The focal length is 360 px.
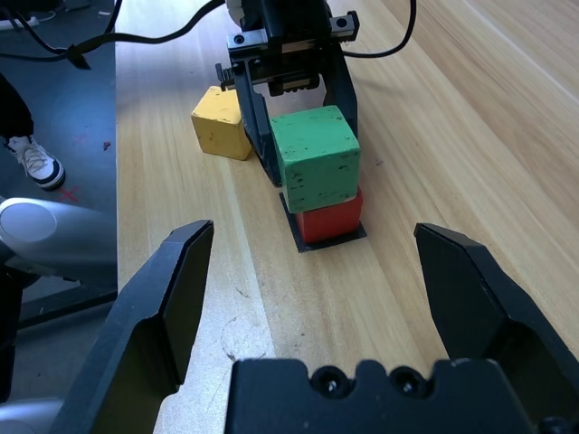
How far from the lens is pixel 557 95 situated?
309mm

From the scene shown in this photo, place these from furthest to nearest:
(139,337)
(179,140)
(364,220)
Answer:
(179,140), (364,220), (139,337)

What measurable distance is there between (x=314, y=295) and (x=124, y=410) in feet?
0.540

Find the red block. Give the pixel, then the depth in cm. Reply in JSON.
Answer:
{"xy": [329, 221], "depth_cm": 22.8}

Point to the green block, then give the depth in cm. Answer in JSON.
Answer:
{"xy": [315, 157], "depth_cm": 17.5}

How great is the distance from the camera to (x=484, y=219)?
9.73 inches

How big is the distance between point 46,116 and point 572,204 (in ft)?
5.804

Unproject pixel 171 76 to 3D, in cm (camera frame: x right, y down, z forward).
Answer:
(-11.2, -14.0, 35.8)

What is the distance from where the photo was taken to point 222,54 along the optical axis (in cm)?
37.5

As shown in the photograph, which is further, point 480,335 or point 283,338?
point 283,338

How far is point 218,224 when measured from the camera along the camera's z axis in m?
0.259

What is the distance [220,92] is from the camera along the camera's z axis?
281 mm

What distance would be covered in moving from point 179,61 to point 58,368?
3.037 ft

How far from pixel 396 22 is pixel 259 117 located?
27.7cm

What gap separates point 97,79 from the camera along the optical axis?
1605 millimetres

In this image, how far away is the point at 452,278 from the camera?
0.102 m

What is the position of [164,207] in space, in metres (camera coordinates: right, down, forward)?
(-0.090, -0.006, 0.270)

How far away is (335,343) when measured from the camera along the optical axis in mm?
208

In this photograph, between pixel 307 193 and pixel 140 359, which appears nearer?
pixel 140 359
